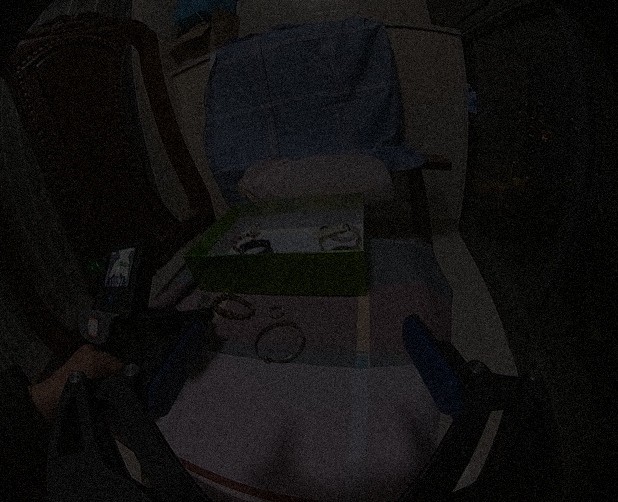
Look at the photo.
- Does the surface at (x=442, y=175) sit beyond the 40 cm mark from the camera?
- Yes.
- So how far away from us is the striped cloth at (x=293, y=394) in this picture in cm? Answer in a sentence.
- The camera is 20.9 cm from the striped cloth at (x=293, y=394).
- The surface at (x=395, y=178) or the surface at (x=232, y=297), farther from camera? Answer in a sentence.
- I think the surface at (x=395, y=178).
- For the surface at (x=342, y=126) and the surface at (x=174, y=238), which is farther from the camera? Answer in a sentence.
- I think the surface at (x=342, y=126).
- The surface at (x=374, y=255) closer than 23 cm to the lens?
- No.
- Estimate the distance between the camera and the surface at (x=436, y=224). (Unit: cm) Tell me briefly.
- Estimated at 116.4 cm.
